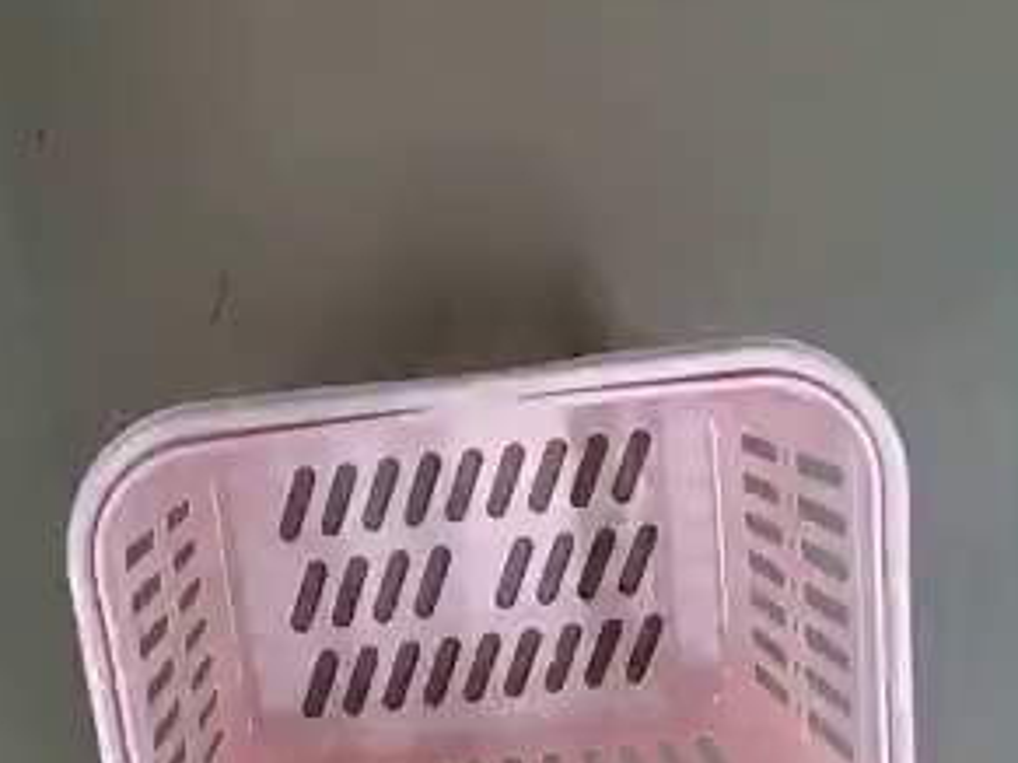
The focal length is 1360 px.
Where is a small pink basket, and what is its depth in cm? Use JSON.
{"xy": [498, 663], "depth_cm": 61.2}
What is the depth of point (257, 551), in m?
0.60
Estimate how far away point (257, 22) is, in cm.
54.9
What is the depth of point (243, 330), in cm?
57.8
